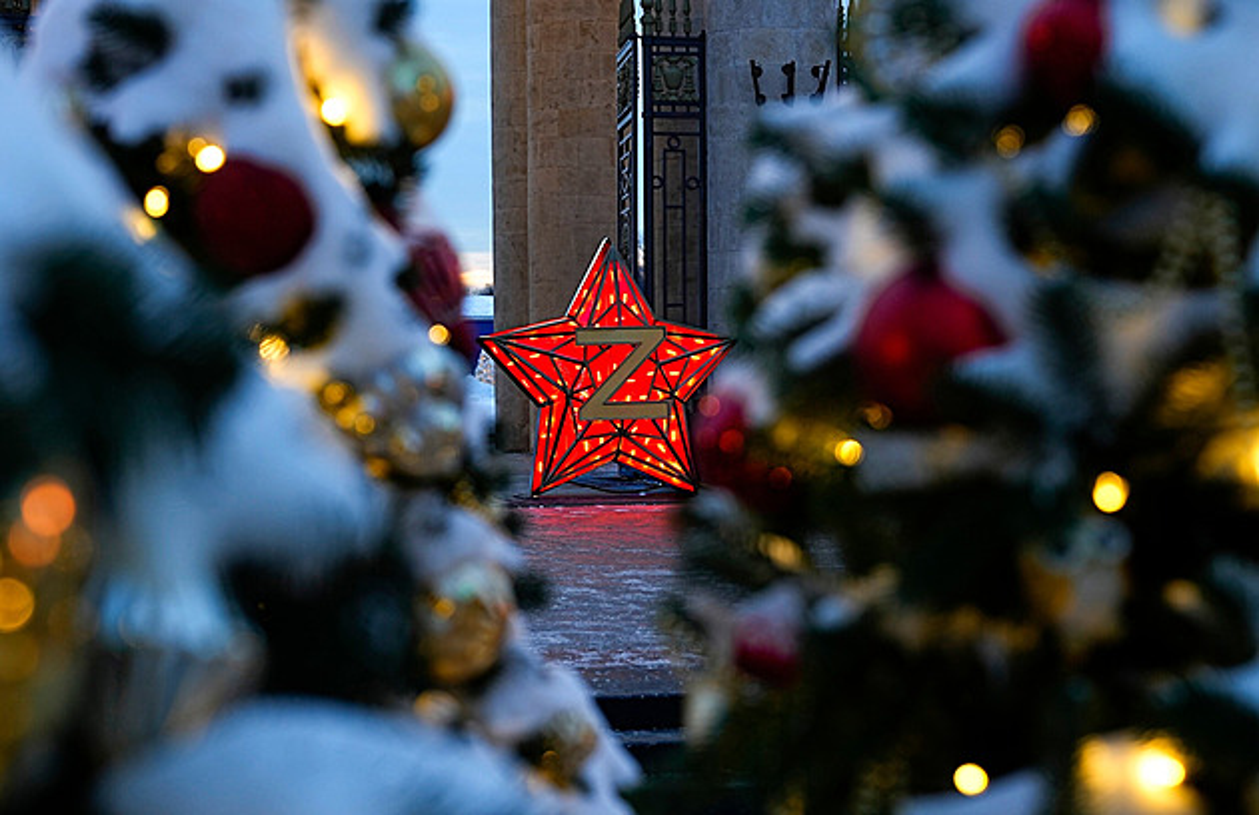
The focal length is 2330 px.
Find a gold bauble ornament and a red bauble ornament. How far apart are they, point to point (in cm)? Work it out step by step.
Gold bauble ornament: pixel (404, 416), depth ≈ 143.9 cm
Red bauble ornament: pixel (918, 340), depth ≈ 133.1 cm
Difference across the image ≈ 30.7 cm
Depth difference = 143.9 - 133.1 = 10.8 cm
Total distance = sqrt(difference across the image^2 + depth difference^2) = sqrt(30.7^2 + 10.8^2) = 32.5 cm
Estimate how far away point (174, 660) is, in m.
1.04
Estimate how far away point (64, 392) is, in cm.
103.5
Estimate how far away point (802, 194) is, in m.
1.43
